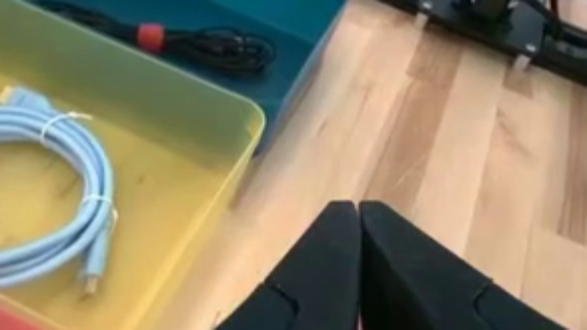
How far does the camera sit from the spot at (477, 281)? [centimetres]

The camera is 7.7 centimetres from the spot at (477, 281).

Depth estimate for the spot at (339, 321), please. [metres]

It's roughly 0.067 metres from the lens.

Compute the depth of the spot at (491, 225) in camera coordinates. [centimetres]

Estimated at 48.6 centimetres.

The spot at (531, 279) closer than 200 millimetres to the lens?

no

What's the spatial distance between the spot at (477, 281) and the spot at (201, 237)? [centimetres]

About 31.2 centimetres.

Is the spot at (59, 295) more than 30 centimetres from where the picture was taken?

yes

